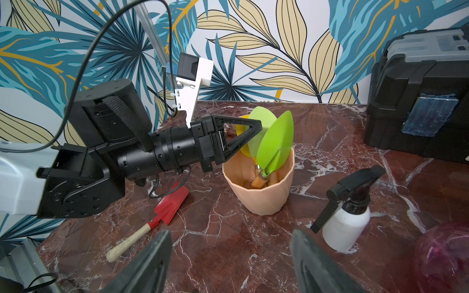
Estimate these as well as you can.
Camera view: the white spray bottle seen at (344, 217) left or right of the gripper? Should be right.
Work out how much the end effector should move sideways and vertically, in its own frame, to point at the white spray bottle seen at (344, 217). To center the white spray bottle seen at (344, 217) on the tool axis, the gripper moves 6.0 in to the right and 3.7 in down.
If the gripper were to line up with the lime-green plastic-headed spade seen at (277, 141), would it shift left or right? right
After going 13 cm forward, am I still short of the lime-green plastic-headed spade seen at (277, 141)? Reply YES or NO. YES
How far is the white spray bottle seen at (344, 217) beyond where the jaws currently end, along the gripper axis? Roughly 3.8 in ahead of the tips.
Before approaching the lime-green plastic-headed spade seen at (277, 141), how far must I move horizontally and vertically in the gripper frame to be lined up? Go 2.9 in to the right and 1.0 in down.
